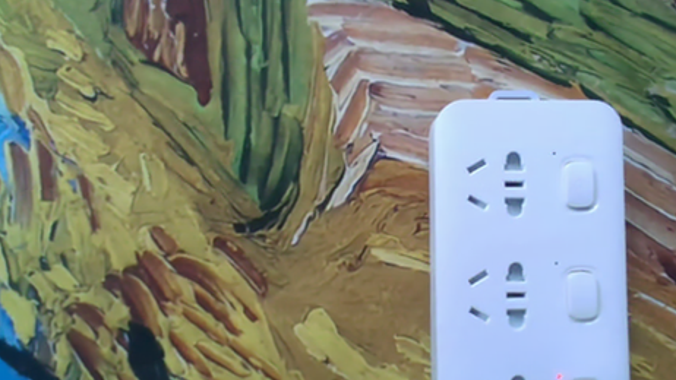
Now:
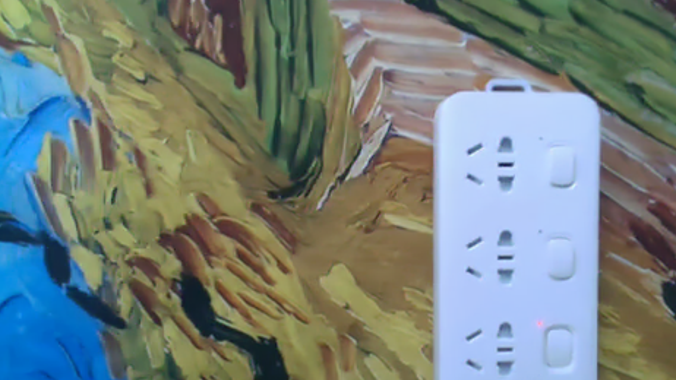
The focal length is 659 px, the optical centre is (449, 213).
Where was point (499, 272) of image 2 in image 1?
[509, 313]
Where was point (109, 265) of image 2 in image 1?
[44, 313]
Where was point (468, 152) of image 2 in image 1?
[469, 170]
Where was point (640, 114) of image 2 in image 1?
[665, 130]
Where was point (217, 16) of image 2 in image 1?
[179, 24]
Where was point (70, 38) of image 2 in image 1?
[9, 50]
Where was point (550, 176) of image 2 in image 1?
[567, 196]
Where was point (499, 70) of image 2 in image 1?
[503, 82]
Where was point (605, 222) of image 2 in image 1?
[631, 255]
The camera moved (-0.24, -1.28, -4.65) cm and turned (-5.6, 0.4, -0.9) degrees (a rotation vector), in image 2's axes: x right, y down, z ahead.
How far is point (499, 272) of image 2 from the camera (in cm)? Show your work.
Match in image 1: (509, 313)
Lens distortion: small
Without the rotation = (509, 313) rotated by (5.6, -0.4, 0.9) degrees = (503, 249)
Parallax in y = 249 - 272 = -23 px
Pixels from centre = 249 - 213 = 36 px
Depth = (focal length * move down - pixels from centre * move ahead) / parallax = (659 * (-1.28) - 36 * (-4.65)) / (-23) = (-843.52 - (-167.4)) / (-23) = -676.12 / (-23) = 29.4 cm
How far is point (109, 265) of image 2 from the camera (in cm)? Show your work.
Match in image 1: (44, 313)
Lens distortion: small
Without the rotation = (44, 313) rotated by (5.6, -0.4, 0.9) degrees = (41, 242)
Parallax in x = 41 - 109 = -68 px
Pixels from centre = 41 - 449 = -408 px
Depth = (focal length * move right - pixels from centre * move ahead) / parallax = (659 * (-0.24) - (-408) * (-4.65)) / (-68) = (-158.16 - 1897.2) / (-68) = -2055.36 / (-68) = 30.2 cm
